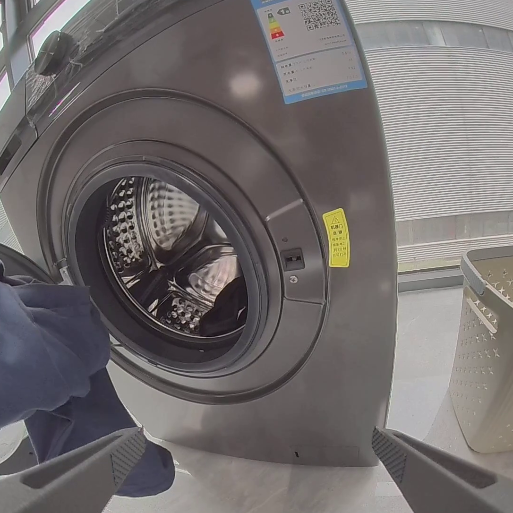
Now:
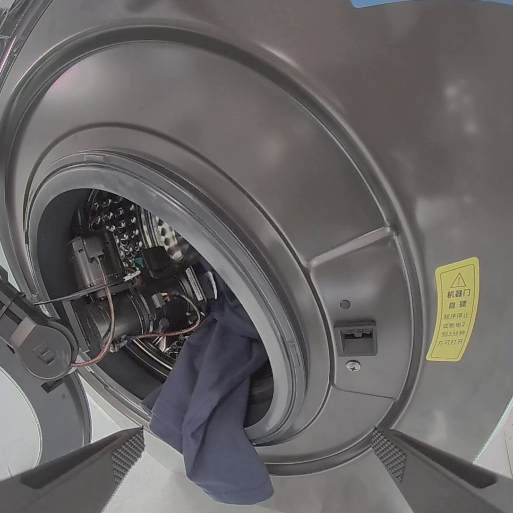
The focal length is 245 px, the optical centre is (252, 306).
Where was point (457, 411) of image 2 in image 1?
[360, 306]
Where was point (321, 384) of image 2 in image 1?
[277, 295]
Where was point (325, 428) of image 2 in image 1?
[283, 336]
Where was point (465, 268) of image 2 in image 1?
[337, 213]
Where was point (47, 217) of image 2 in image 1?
[95, 195]
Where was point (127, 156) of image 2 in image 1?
[172, 161]
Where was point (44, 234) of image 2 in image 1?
[87, 208]
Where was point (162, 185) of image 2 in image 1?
[192, 178]
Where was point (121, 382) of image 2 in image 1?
[126, 334]
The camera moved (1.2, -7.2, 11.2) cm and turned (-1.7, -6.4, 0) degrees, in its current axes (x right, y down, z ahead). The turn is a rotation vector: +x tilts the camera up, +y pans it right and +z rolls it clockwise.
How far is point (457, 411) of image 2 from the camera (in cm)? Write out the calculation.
Same point in image 1: (360, 306)
Lens distortion: too large to triangulate
Depth ≈ 11.7 cm
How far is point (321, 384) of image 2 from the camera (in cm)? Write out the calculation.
Same point in image 1: (277, 295)
Lens distortion: small
Without the rotation = (277, 295) rotated by (1.7, 6.4, 0) degrees = (305, 287)
Parallax in y = 287 − 384 = -97 px
Pixels from centre = 287 − 306 = -19 px
Depth = (focal length × move down − pixels from centre × move ahead) / parallax = (245 × (-7.2) − (-19) × 11.2) / (-97) = (-1764 − (-212.8)) / (-97) = -1551.2 / (-97) = 16.0 cm
